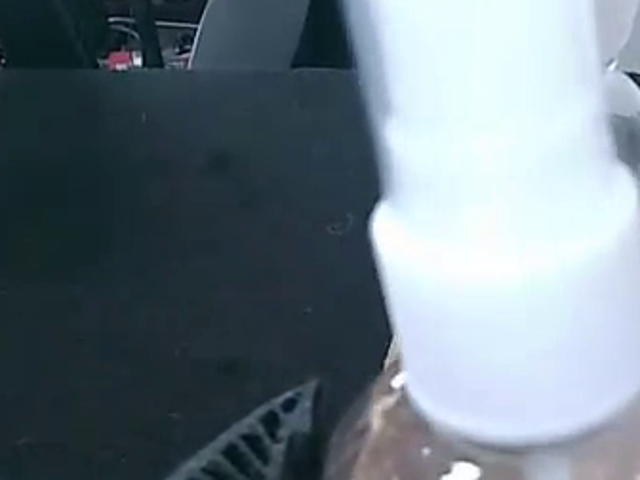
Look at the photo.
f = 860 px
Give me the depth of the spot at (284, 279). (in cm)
24.4 centimetres
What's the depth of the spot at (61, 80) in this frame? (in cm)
33.2 centimetres
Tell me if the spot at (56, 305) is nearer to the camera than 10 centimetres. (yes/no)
No
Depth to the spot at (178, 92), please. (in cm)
32.1 centimetres
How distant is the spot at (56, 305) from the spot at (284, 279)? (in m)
0.061 metres
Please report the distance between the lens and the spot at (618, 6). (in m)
0.120 metres
